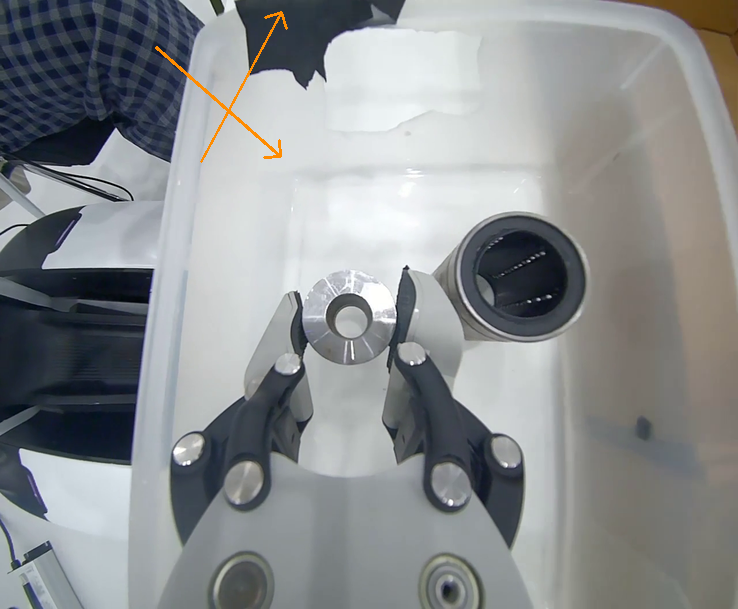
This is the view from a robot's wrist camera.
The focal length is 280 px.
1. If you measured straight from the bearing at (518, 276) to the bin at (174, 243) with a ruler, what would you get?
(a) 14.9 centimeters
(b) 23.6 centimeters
(a)
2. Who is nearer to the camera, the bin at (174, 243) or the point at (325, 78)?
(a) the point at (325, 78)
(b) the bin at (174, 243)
(b)
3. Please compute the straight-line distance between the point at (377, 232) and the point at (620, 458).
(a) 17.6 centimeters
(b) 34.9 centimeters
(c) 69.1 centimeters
(a)
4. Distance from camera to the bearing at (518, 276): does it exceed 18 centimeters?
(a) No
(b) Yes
(a)
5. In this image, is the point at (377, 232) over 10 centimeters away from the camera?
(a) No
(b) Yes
(b)
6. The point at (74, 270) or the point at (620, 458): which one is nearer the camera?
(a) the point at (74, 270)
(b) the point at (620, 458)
(b)
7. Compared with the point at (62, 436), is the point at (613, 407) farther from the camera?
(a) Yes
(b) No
(b)
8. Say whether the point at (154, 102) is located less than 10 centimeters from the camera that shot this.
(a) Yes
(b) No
(b)
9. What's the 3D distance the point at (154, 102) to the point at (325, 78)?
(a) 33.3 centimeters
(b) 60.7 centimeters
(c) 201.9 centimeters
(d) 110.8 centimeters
(a)
